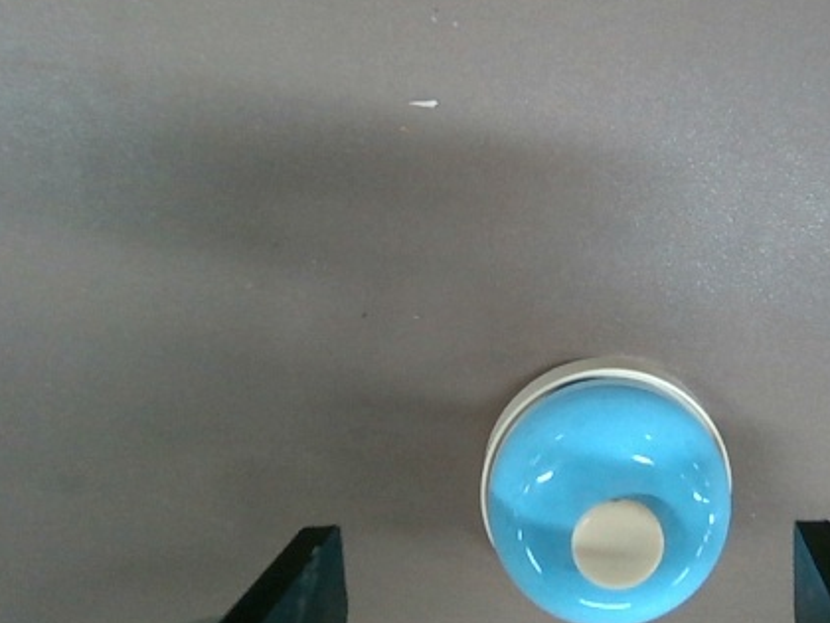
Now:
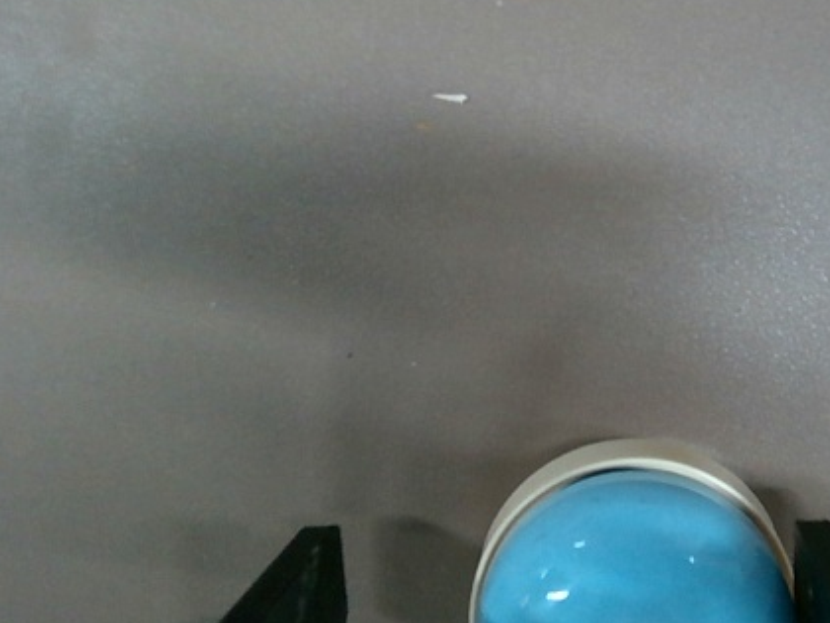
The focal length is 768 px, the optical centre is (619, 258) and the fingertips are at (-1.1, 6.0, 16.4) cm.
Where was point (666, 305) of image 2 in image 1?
[610, 252]
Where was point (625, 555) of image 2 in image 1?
[596, 439]
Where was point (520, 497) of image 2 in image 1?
[512, 408]
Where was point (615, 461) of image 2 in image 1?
[582, 374]
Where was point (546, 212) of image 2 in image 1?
[509, 187]
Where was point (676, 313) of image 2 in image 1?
[618, 257]
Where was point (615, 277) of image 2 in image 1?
[568, 234]
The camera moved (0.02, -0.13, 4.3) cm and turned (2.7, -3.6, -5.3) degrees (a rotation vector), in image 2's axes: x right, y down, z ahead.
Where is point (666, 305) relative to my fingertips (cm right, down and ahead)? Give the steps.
Same point in image 1: (610, 252)
Lens distortion: small
With the camera's turn undone = (610, 252) rotated by (-2.7, 3.6, 5.3) degrees = (657, 290)
Shift in y = 290 - 305 = -15 px
Pixels from centre = 290 - 258 = 32 px
Depth = (focal length * move down - pixels from centre * move ahead) / shift = (768 * (-0.13) - 32 * 4.3) / (-15) = (-99.84 - 137.6) / (-15) = -237.44 / (-15) = 15.8 cm
Right of the camera = (x - centre x) * depth / focal length = (666 - 619) * 15.8 / 768 = 1.0 cm
Down from the camera = (y - centre y) * depth / focal length = (305 - 258) * 15.8 / 768 = 1.0 cm
Offset = (right, down, depth) - fingertips = (1.0, 1.0, 15.8) - (-1.1, 6.0, 16.4) = (2.1, -5.0, -0.6) cm
Between the fingers? no
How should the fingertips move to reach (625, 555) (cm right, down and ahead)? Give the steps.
Same point in image 1: (596, 439)
Lens distortion: small
With the camera's turn undone = (596, 439) rotated by (-2.7, 3.6, 5.3) degrees = (626, 477)
Shift in y = 477 - 555 = -78 px
Pixels from centre = 477 - 258 = 219 px
Depth = (focal length * move down - pixels from centre * move ahead) / shift = (768 * (-0.13) - 219 * 4.3) / (-78) = (-99.84 - 941.7) / (-78) = -1041.54 / (-78) = 13.4 cm
Right of the camera = (x - centre x) * depth / focal length = (625 - 619) * 13.4 / 768 = 0.1 cm
Down from the camera = (y - centre y) * depth / focal length = (555 - 258) * 13.4 / 768 = 5.2 cm
Offset = (right, down, depth) - fingertips = (0.1, 5.2, 13.4) - (-1.1, 6.0, 16.4) = (1.2, -0.8, -3.0) cm
Between the fingers? maybe
